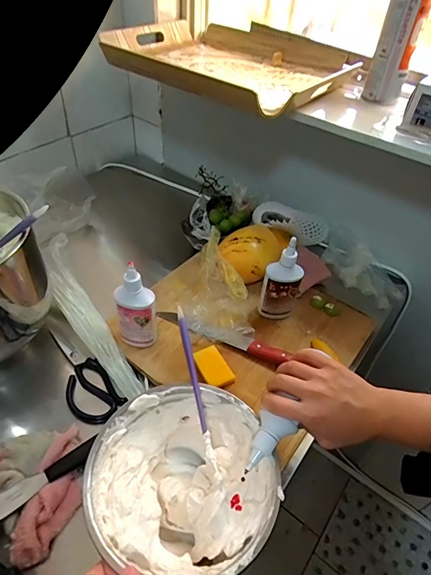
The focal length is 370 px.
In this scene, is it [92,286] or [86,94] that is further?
[92,286]

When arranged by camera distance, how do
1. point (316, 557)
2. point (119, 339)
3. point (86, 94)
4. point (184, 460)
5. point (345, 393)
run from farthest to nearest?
point (316, 557)
point (86, 94)
point (119, 339)
point (184, 460)
point (345, 393)

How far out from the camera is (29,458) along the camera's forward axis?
18.50 inches

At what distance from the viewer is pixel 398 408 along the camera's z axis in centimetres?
37.6

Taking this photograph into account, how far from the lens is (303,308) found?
667mm

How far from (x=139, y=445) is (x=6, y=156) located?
0.69m

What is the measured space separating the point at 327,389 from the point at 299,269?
236mm

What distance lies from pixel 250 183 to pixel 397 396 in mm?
538

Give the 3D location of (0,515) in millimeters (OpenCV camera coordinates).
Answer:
(-282, 298, 489)

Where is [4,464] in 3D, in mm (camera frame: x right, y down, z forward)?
(-260, 219, 461)

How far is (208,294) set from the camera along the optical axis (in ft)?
2.10

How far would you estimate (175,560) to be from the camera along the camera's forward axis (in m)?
0.38

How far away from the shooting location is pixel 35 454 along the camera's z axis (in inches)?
18.66

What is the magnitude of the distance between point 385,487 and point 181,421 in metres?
1.03

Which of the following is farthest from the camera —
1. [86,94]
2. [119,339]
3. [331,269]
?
[86,94]

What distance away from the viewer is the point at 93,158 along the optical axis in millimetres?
976

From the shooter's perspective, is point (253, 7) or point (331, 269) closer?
point (331, 269)

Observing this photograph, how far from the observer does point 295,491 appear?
1.18 metres

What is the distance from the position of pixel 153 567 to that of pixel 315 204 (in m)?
0.65

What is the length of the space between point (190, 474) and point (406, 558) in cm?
100.3

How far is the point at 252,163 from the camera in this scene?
73.6 cm

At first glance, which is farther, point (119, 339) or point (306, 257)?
point (306, 257)

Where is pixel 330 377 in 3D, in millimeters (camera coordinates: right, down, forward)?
(124, 97, 404)
